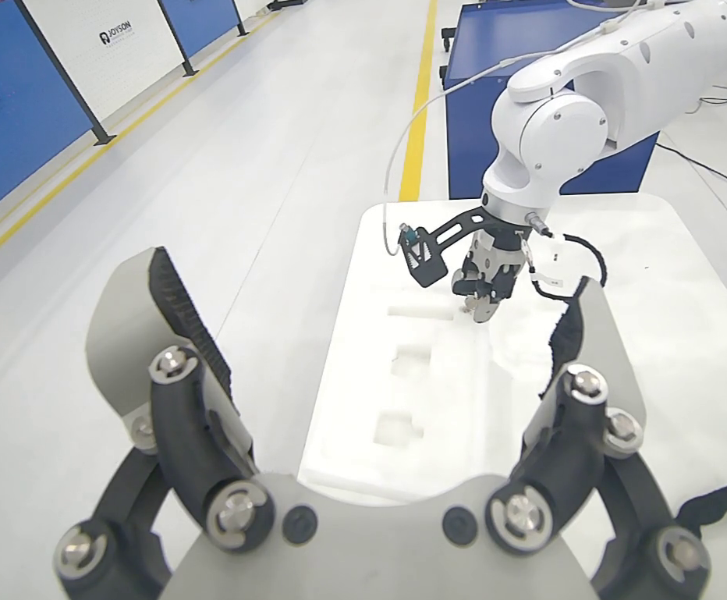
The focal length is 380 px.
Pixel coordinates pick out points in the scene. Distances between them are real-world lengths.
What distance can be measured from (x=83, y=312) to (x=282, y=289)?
907mm

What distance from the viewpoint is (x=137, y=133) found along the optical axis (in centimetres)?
288.2

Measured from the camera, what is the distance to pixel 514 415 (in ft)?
1.527

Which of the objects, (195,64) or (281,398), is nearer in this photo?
(281,398)

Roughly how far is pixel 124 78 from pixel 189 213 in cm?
207.6

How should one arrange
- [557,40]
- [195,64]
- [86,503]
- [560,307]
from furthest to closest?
1. [195,64]
2. [86,503]
3. [557,40]
4. [560,307]

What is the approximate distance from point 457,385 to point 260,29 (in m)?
5.551

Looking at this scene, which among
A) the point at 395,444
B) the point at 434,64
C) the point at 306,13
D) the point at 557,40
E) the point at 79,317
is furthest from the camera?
the point at 306,13

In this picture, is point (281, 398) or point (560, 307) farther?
point (281, 398)

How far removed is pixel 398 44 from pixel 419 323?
3522 mm

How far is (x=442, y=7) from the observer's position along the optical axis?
369.7 cm

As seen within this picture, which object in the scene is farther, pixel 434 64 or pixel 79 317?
pixel 434 64

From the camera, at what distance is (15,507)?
3.810 feet

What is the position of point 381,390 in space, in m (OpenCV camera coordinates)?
(0.024, 0.115, 0.490)

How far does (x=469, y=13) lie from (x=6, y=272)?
2534mm

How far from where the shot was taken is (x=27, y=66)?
229.6 centimetres

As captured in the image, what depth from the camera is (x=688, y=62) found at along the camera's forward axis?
257mm

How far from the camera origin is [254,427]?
1.191m

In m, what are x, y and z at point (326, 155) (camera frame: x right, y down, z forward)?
(-0.221, -0.847, 2.146)

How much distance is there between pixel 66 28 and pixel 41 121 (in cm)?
73.9

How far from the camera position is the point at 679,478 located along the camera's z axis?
38.4cm

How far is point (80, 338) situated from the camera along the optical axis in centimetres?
156.4

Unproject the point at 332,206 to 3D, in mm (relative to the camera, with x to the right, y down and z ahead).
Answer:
(-153, -461, 1827)
